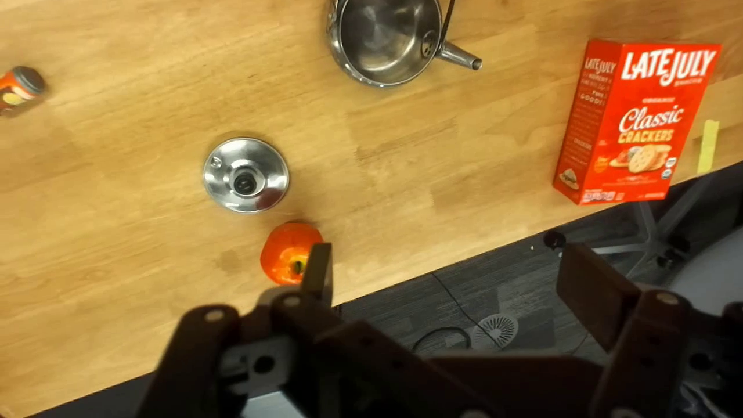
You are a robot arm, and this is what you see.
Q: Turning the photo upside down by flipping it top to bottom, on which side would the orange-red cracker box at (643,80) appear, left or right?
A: right
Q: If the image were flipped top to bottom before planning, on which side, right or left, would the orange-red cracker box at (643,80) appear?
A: right
